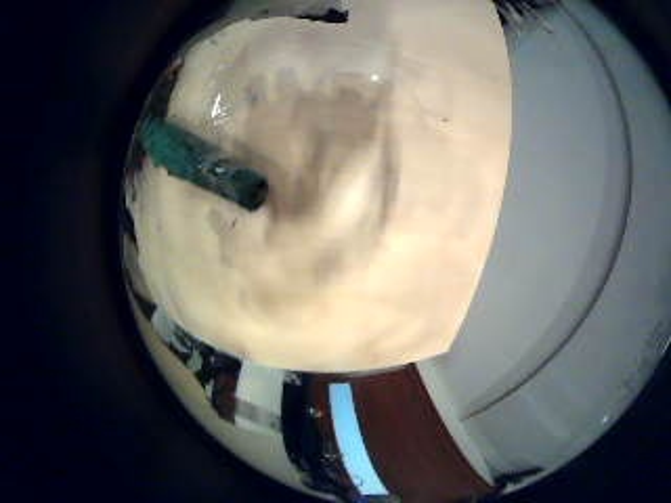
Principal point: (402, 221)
<question>Order the point at (368, 344) and the point at (273, 254) by distance to the camera: which is closest?
Options: the point at (273, 254) | the point at (368, 344)</question>
<answer>the point at (273, 254)</answer>
<question>Say the depth of the point at (302, 239).
Options: 115 millimeters | 232 millimeters</question>
<answer>115 millimeters</answer>
<question>Of the point at (298, 195) and the point at (506, 168), which one is farther from the camera?
Options: the point at (298, 195) | the point at (506, 168)</question>
<answer>the point at (506, 168)</answer>
<question>The point at (267, 275) is how far from the point at (273, 254)?
Options: 6 millimeters | 12 millimeters | 26 millimeters</question>
<answer>26 millimeters</answer>
<question>How far into the scene is the point at (267, 275), counting from the camera?
Options: 111 millimeters | 283 millimeters | 177 millimeters | 70 millimeters</question>
<answer>111 millimeters</answer>
<question>What's the camera's distance to the point at (300, 286)?
Options: 62 millimeters | 88 millimeters | 124 millimeters</question>
<answer>124 millimeters</answer>
<question>Quick check: how far is the point at (368, 344) from the point at (506, 168)?
Options: 611 millimeters | 133 millimeters | 285 millimeters | 1312 millimeters</question>
<answer>285 millimeters</answer>
